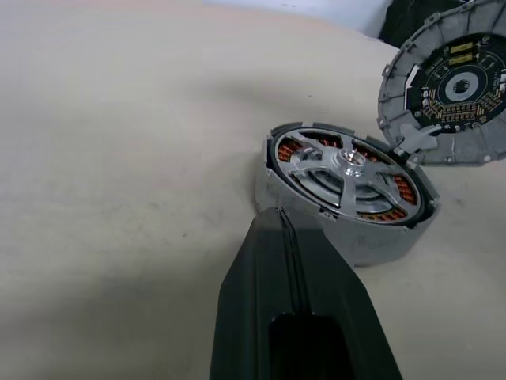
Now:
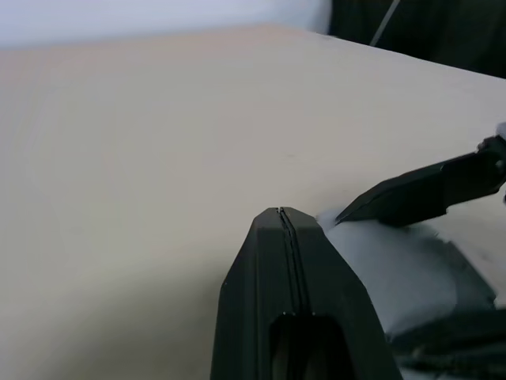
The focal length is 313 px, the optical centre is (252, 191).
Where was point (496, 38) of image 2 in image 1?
out of view
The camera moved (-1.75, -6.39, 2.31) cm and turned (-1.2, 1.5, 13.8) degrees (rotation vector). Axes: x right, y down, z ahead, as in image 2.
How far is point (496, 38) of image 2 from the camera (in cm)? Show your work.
In image 1: out of view, so can't triangulate
Estimated depth ≈ 89.7 cm
